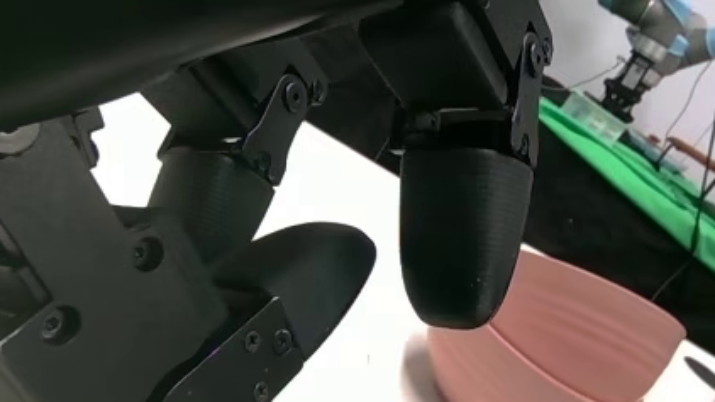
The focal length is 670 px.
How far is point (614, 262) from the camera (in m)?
1.054
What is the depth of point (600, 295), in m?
0.304
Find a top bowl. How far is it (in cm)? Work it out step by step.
Pixel: (605, 341)
Endpoints: (559, 381), (608, 282)
Size in pixels = √((608 − 559)² + (381 − 282)²) = 110 px
Actual size ≈ 4.9 cm
Depth = focal length × actual size / size in pixels = 670 × 4.9 / 110 = 29.8 cm
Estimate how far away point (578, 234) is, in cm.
104.1
